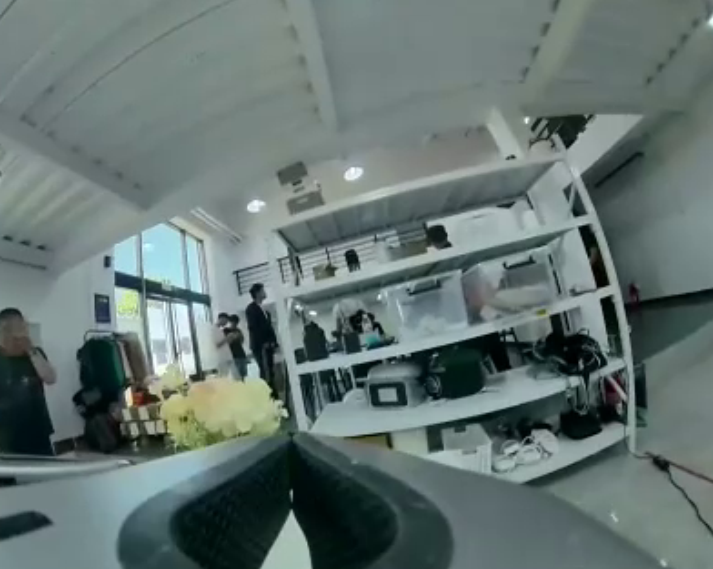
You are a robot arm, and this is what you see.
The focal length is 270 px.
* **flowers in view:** yes
